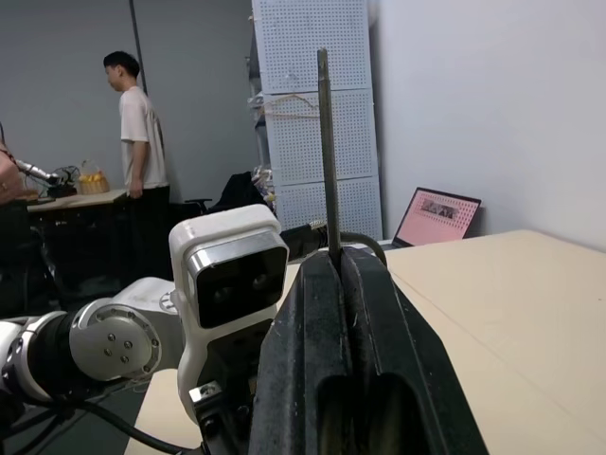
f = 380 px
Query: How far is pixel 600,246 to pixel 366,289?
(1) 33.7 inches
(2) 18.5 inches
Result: (1)
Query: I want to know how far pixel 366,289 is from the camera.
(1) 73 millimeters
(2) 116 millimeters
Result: (1)
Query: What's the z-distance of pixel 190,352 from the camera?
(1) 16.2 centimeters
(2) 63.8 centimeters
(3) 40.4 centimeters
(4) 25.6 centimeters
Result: (1)
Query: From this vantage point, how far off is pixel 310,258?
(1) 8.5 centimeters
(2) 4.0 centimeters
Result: (1)
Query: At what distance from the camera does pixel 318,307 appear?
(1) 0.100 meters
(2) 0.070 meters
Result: (2)
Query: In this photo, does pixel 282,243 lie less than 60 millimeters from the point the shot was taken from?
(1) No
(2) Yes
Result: (1)
